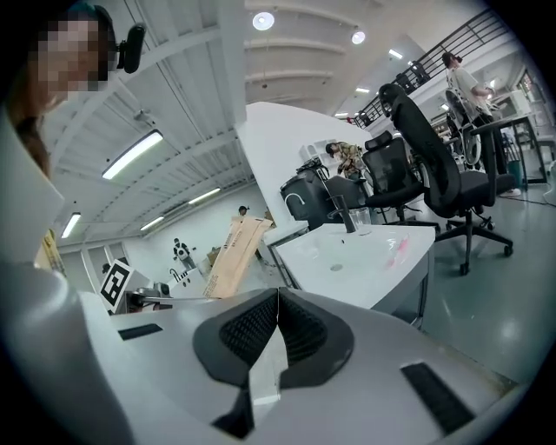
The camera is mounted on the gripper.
depth of the cup located at (361, 221): 1.6 feet
sensor-to-spot at (348, 215) distance: 1.8 feet
camera depth of the spot at (182, 209): 14.0 feet
